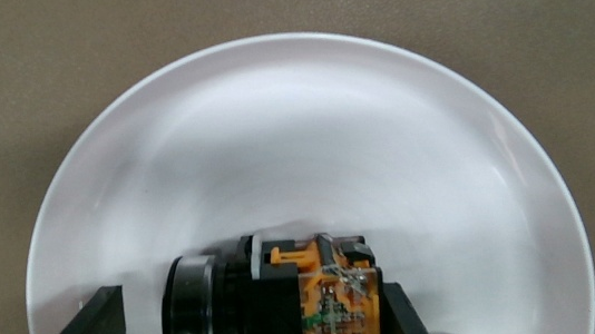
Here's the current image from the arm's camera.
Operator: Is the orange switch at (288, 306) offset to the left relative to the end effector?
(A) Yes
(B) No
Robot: B
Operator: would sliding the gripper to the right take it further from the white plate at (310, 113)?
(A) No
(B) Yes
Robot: A
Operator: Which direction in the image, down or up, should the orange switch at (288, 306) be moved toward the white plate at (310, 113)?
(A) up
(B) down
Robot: A
